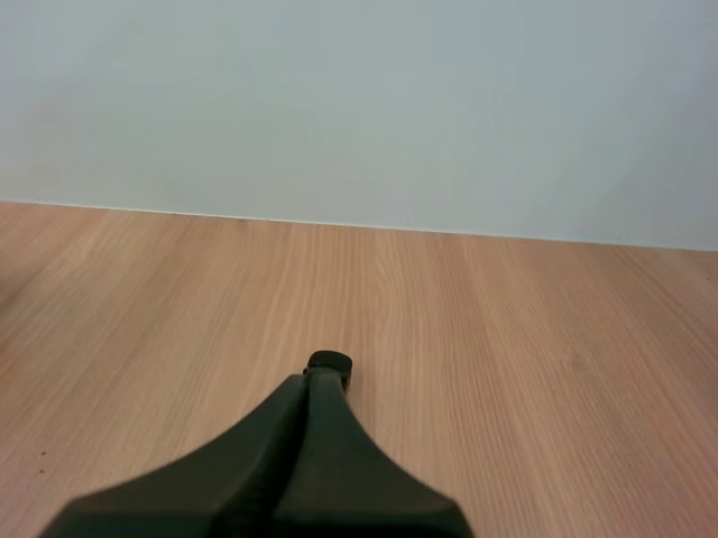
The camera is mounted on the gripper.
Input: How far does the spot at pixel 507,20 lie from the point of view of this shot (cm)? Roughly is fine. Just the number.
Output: 32
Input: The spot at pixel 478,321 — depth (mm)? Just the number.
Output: 332
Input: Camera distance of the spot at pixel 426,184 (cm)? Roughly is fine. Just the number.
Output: 41
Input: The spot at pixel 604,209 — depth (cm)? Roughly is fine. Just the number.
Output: 42
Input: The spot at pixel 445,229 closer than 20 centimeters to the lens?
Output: No.
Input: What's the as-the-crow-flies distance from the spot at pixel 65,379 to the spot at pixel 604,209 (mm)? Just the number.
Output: 460
